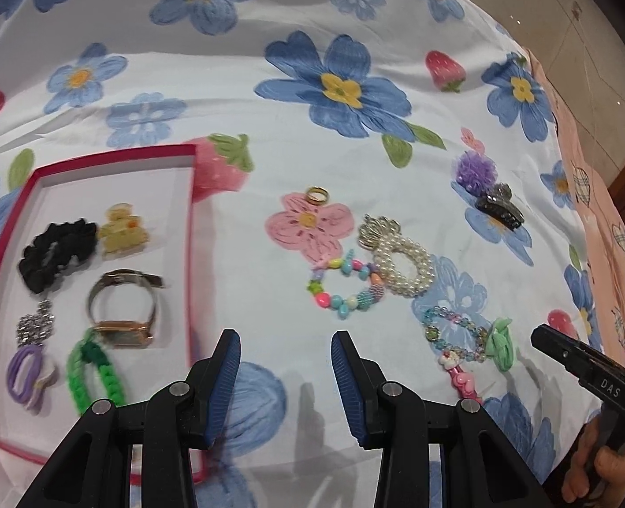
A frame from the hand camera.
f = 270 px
Which has the larger distance to the camera, the point at <292, 71> or the black scrunchie near <56, 253>? Answer in a sentence. In terms of distance to the camera, between the point at <292, 71> and the black scrunchie near <56, 253> the larger belongs to the point at <292, 71>.
How far apart are the point at <403, 274> and the point at <465, 272> in real space, point to point? No need to be exact. Answer in a sentence. The distance of the point at <403, 274> from the point at <465, 272> is about 88mm.
Can you measure the black scrunchie near <56, 253> to the yellow clip near <122, 231>? No need to be exact. Answer in a sentence. The black scrunchie near <56, 253> and the yellow clip near <122, 231> sit about 67mm from each other.
Depth-wise, the yellow clip near <122, 231> or the point at <465, 272>: which comes first? Answer in a sentence. In the depth comparison of the yellow clip near <122, 231> and the point at <465, 272>, the closer one is the yellow clip near <122, 231>.
What's the distance from my viewpoint to the watch near <122, 310>? No need to be exact. Answer in a sentence. Along the camera's viewing axis, the watch near <122, 310> is 161mm out.
Which is nearer to the camera, would you say: the point at <176, 363> or the point at <88, 415>? Answer in a sentence. Of the point at <176, 363> and the point at <88, 415>, the camera is closer to the point at <88, 415>.
